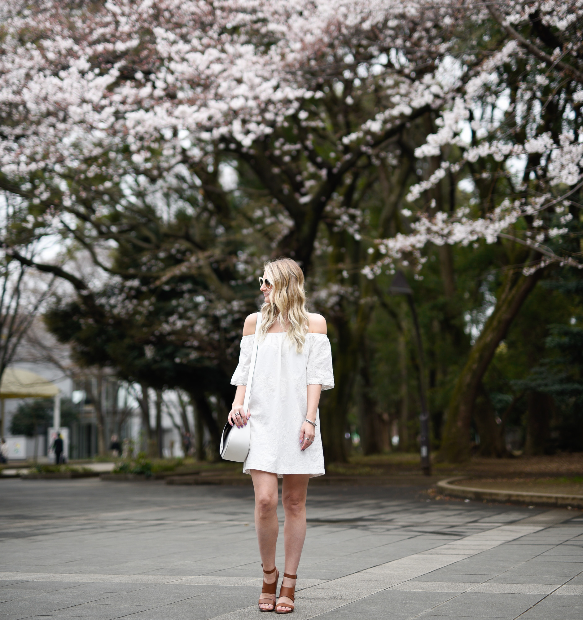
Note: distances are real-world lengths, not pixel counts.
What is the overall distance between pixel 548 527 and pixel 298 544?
430cm

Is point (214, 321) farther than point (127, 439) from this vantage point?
No

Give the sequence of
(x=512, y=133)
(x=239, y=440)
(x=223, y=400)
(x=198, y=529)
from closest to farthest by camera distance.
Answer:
(x=239, y=440), (x=198, y=529), (x=512, y=133), (x=223, y=400)

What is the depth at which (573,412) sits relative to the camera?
2031cm

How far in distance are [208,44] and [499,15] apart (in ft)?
19.6

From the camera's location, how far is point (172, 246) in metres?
20.4

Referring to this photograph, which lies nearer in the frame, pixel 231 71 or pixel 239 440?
pixel 239 440

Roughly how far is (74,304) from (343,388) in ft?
34.0

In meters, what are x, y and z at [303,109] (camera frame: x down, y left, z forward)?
(-5.29, -0.32, 18.30)

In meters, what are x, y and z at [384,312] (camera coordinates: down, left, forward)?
(0.10, -4.18, 31.28)

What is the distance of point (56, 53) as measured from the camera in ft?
43.3

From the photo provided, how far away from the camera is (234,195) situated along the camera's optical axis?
2505 centimetres

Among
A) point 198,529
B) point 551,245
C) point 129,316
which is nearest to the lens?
point 198,529

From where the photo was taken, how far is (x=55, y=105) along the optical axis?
1298 centimetres

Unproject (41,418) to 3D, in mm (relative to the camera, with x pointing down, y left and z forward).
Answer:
(7092, 16272, 45219)

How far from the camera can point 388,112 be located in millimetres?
14898

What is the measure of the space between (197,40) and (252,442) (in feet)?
36.9

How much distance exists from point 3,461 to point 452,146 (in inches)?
962

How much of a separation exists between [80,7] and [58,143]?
2.97 meters

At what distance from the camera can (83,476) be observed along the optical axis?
22.5 metres

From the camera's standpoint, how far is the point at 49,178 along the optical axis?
16953 mm

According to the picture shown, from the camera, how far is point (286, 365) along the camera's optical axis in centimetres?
420

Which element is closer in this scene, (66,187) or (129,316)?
(66,187)
